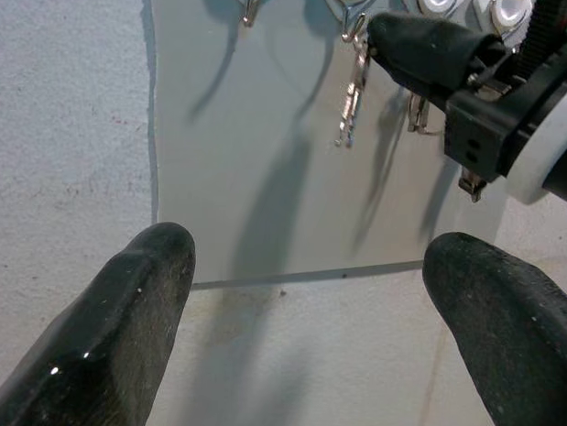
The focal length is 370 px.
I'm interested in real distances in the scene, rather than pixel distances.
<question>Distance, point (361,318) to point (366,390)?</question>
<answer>8.7 centimetres.</answer>
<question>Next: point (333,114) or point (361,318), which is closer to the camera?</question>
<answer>Point (333,114).</answer>
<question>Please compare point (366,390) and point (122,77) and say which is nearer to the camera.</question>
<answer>Point (122,77).</answer>
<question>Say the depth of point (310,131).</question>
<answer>24.8 centimetres.</answer>
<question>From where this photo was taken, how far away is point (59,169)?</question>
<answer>20.7 centimetres.</answer>
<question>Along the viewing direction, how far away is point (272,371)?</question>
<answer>30.9 centimetres.</answer>
